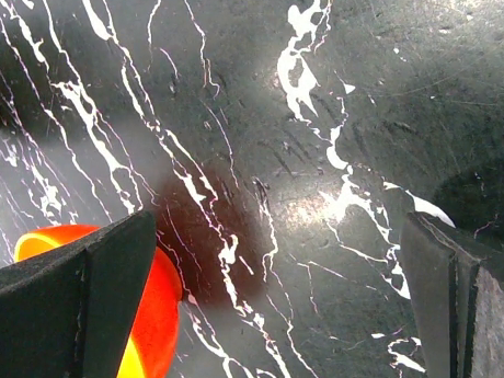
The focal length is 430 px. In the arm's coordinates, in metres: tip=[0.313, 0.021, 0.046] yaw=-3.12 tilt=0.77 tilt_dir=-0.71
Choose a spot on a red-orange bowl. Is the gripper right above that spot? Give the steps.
Red-orange bowl: pixel (150, 348)
Spot straight below the gripper: (327, 185)
Offset right in the picture ~ -0.069 m
Offset up in the picture ~ -0.090 m
Picture right, in the arm's axes = (cos(yaw), sin(yaw)) = (cos(-3.12), sin(-3.12)) = (-1.000, -0.022)
Picture up, in the arm's axes = (-sin(yaw), cos(yaw)) = (0.022, -1.000)
Move = offset right * picture right + offset up * picture up = -0.069 * (-1.000, -0.022) + (-0.090) * (0.022, -1.000) = (0.067, 0.092) m
Target = tip + move = (0.313, 0.021) + (0.067, 0.092) = (0.380, 0.113) m
Length of the move = sqrt(0.067**2 + 0.092**2) = 0.114 m
Lined up (within 0.02 m)? 0.114 >= 0.02, so no
